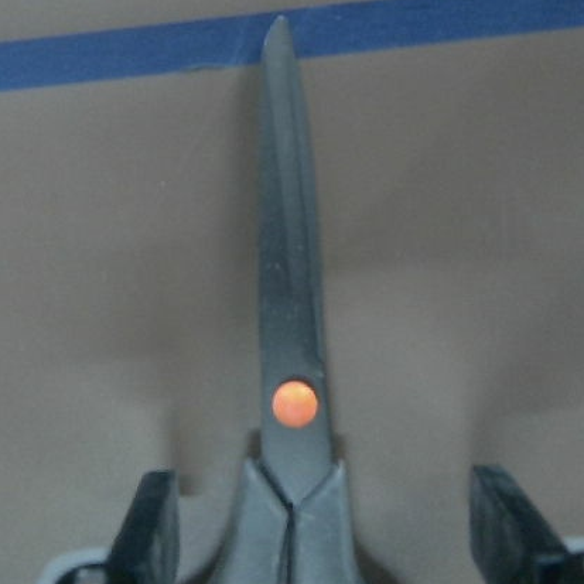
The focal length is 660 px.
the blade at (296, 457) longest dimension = 0.10m.
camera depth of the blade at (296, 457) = 0.14m.
